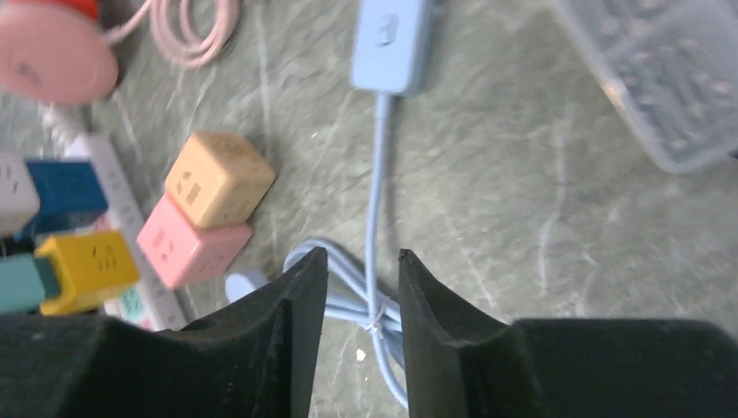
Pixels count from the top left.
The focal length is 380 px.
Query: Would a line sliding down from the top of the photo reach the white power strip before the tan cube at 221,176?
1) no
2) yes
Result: 1) no
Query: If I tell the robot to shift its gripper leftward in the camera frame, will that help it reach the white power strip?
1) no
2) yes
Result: 2) yes
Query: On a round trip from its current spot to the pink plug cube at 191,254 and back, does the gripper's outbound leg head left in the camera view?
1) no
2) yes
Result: 2) yes
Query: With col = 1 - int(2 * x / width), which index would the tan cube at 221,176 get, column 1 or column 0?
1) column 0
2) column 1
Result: 2) column 1
